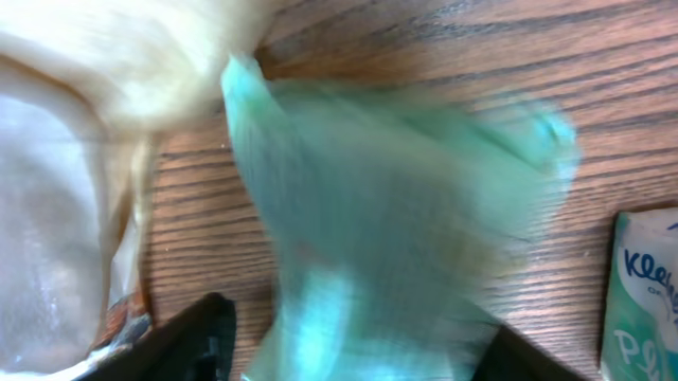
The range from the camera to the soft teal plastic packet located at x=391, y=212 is 0.11 m.
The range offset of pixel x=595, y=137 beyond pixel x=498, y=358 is 0.03 m.
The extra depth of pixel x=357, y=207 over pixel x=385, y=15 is 0.02 m.
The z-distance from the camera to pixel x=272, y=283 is 0.13 m.
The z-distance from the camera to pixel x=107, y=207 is 0.12 m.
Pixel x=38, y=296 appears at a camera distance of 0.14 m.
